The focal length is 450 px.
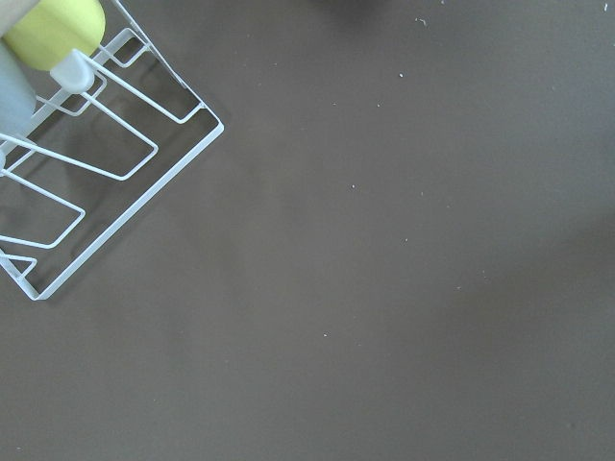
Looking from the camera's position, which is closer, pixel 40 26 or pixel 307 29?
pixel 40 26

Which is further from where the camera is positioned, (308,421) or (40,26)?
(308,421)

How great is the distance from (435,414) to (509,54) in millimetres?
324

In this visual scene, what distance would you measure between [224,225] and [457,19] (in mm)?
284

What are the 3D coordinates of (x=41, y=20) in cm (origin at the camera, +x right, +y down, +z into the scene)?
(-18.3, -14.6, 30.5)

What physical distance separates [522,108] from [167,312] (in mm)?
363

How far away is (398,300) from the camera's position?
1.267 feet

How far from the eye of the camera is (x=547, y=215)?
15.21 inches

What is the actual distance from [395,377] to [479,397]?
71 millimetres

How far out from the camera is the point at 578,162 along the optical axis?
1.277ft

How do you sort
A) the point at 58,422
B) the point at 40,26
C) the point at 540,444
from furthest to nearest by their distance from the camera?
the point at 58,422, the point at 540,444, the point at 40,26

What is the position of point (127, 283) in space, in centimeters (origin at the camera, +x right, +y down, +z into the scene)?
(-16.2, 4.5, 40.1)

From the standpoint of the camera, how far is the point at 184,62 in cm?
41.8

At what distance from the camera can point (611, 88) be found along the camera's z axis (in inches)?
15.52

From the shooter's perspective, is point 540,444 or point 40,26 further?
point 540,444

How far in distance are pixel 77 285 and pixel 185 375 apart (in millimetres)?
128

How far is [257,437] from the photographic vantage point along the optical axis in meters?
0.381

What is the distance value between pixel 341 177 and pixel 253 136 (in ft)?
0.291

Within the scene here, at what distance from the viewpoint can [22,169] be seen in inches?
16.40

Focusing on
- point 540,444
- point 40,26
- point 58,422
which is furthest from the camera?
point 58,422

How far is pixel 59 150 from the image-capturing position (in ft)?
1.365

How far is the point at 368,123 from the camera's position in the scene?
1.322ft

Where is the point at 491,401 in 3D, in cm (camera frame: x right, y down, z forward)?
(15.4, 14.1, 37.4)
